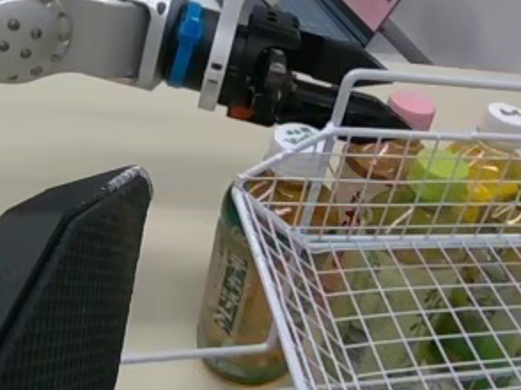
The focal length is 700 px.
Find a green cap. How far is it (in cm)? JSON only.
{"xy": [440, 172], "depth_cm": 34.2}
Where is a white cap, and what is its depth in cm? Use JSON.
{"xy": [502, 119], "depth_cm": 40.0}
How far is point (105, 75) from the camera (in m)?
0.364
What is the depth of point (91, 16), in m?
0.343
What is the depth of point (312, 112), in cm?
37.6
